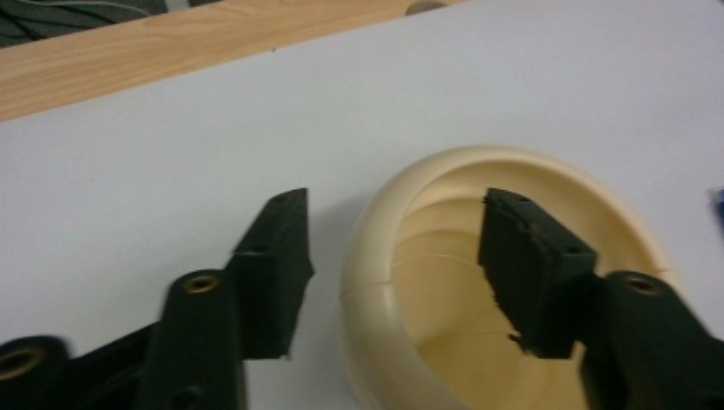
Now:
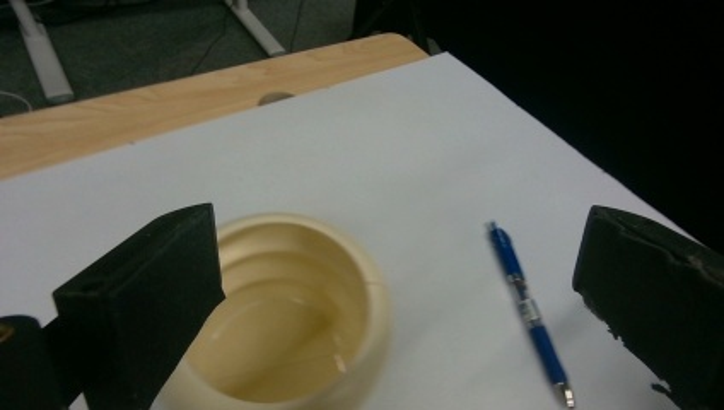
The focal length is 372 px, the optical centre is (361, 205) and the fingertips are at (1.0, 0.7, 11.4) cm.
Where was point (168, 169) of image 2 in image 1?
[313, 84]
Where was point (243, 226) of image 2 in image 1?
[457, 165]
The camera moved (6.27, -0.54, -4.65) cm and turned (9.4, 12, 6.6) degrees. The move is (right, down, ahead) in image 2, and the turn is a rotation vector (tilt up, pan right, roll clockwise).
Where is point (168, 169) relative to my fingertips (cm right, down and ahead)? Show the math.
In image 1: (313, 84)
Lens distortion: small
Without the rotation = (313, 84) rotated by (-9.4, -12, -6.6) degrees = (223, 155)
Shift in x = 223 - 168 = 55 px
Pixels from centre = 223 - 361 = -138 px
Depth = (focal length * move right - pixels from centre * move ahead) / shift = (372 * 6.27 - (-138) * (-4.65)) / 55 = (2332.44 - 641.7) / 55 = 1690.74 / 55 = 30.7 cm
Right of the camera: about -16.1 cm
Down from the camera: about -3.0 cm
From the fingertips = (right, down, depth) - fingertips = (-16.1, -3.0, 30.7) - (1.0, 0.7, 11.4) = (-17.1, -3.7, 19.3) cm
Would the fingertips close on that exact spot? no
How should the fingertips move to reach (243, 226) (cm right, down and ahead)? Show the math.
In image 1: (457, 165)
Lens distortion: small
Without the rotation = (457, 165) rotated by (-9.4, -12, -6.6) degrees = (375, 221)
Shift in x = 375 - 243 = 132 px
Pixels from centre = 375 - 361 = 14 px
Depth = (focal length * move right - pixels from centre * move ahead) / shift = (372 * 6.27 - 14 * (-4.65)) / 132 = (2332.44 - (-65.1)) / 132 = 2397.54 / 132 = 18.2 cm
Right of the camera = (x - centre x) * depth / focal length = (243 - 361) * 18.2 / 372 = -5.8 cm
Down from the camera = (y - centre y) * depth / focal length = (226 - 205) * 18.2 / 372 = 1.0 cm
From the fingertips = (right, down, depth) - fingertips = (-5.8, 1.0, 18.2) - (1.0, 0.7, 11.4) = (-6.8, 0.3, 6.8) cm
Would the fingertips close on that exact spot? no
